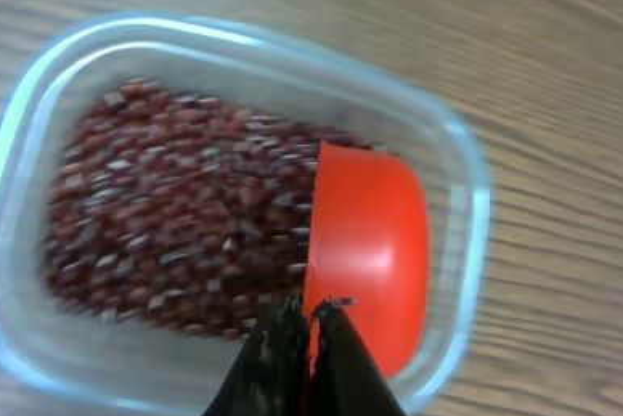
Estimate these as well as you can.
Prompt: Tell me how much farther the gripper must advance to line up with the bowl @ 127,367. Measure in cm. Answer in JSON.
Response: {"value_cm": 4.5}

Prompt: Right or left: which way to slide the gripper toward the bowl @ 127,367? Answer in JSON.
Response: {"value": "left"}

